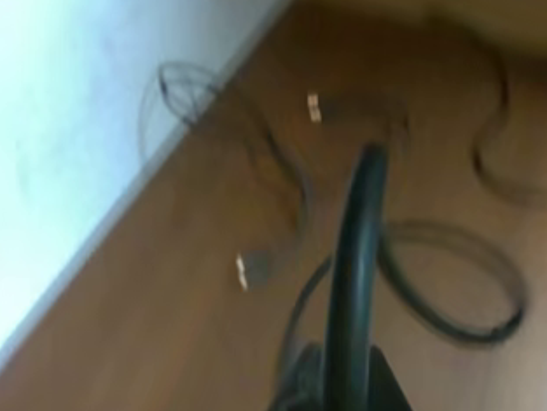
**which is nearer, the point at (x=252, y=139) or the point at (x=18, y=378)
Options: the point at (x=252, y=139) | the point at (x=18, y=378)**
the point at (x=18, y=378)

**Compute the depth of the point at (x=458, y=37) in camera coordinates.
Options: 46 centimetres | 26 centimetres | 80 centimetres | 140 centimetres**
80 centimetres

**How far does the camera sit from the point at (x=173, y=306)?
Options: 39 centimetres | 28 centimetres | 56 centimetres | 19 centimetres**
56 centimetres

**How far back from the lens is the point at (x=217, y=193)?
Options: 31 centimetres | 15 centimetres | 64 centimetres**
64 centimetres

**Can you see whether the point at (x=334, y=153) or the point at (x=287, y=317) is farther from the camera?
Options: the point at (x=334, y=153) | the point at (x=287, y=317)**
the point at (x=334, y=153)

